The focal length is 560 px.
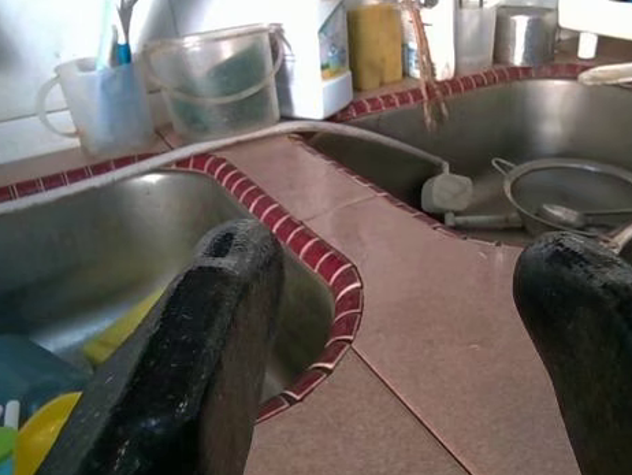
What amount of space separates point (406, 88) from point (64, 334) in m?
0.44

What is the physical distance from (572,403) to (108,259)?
18.98 inches

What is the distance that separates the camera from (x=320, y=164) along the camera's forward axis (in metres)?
0.45

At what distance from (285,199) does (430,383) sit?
0.670 ft

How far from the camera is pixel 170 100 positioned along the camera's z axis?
482mm

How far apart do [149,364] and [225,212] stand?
1.314 ft

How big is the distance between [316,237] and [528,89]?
0.47 m

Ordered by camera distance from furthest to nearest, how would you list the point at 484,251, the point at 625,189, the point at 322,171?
the point at 625,189 > the point at 322,171 > the point at 484,251

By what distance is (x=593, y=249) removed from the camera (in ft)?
0.29

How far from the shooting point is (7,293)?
0.48 m

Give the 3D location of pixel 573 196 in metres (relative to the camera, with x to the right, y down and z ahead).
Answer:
(0.308, -0.049, 0.633)

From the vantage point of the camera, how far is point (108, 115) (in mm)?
489

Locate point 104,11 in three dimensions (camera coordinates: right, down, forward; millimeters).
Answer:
(-167, -180, 442)

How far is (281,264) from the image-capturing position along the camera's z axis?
0.11 m

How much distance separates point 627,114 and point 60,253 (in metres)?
0.62

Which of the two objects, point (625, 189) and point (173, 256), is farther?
point (625, 189)

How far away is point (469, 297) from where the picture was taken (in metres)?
0.28

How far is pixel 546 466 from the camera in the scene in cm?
19.3

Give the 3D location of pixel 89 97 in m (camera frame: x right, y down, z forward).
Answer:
(-0.192, -0.119, 0.479)

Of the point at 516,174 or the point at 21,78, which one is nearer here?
the point at 21,78

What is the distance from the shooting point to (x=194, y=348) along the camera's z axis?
6.6 centimetres

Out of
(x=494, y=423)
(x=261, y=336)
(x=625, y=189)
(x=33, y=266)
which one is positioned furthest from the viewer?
(x=625, y=189)
